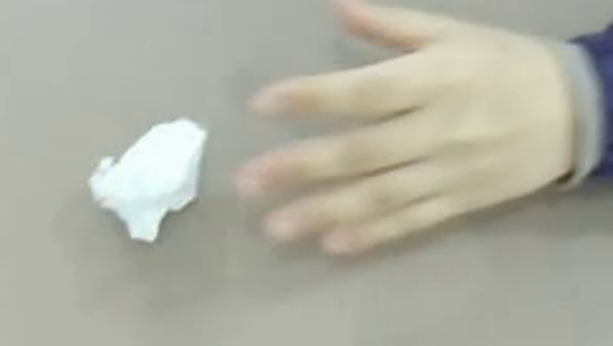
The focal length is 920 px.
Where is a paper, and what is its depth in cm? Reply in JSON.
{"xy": [152, 183], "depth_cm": 41.9}
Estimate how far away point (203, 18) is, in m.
0.47
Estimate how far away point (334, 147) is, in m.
0.38
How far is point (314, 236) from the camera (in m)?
0.44
